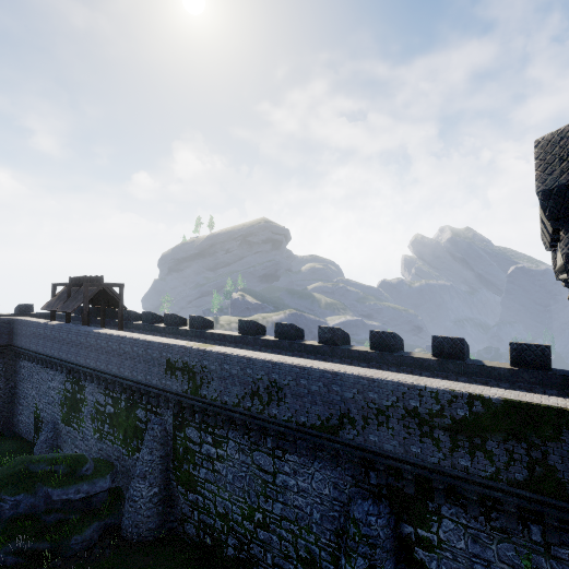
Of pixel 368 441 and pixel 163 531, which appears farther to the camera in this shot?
pixel 163 531

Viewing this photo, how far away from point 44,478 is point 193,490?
344 inches

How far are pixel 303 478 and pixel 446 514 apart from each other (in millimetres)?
5729

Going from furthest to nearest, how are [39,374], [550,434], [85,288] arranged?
[39,374] > [85,288] > [550,434]

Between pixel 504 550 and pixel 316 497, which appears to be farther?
pixel 316 497

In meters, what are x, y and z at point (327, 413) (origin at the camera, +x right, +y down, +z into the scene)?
(1.70, 4.98, 13.84)

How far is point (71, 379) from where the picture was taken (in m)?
28.6

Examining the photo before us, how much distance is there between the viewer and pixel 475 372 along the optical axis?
1412 centimetres

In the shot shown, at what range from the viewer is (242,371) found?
16.6m

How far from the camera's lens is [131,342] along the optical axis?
73.5ft

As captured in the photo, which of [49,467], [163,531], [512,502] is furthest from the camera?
[49,467]

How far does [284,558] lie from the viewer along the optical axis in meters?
15.8

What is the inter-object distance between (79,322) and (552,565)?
38.0 metres

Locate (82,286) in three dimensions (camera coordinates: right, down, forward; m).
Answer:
(-17.09, 0.12, 30.81)

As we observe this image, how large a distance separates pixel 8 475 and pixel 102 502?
5.82 meters

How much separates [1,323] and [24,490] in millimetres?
20644

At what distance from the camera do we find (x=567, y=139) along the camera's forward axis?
6515 millimetres

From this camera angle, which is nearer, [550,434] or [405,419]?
[550,434]

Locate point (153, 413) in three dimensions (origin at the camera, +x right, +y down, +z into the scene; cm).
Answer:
(-773, 763, 2184)

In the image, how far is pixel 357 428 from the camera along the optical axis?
13046 mm

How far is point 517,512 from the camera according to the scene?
10.4m

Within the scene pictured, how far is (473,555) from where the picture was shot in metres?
11.2

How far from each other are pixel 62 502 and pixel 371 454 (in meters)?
17.8
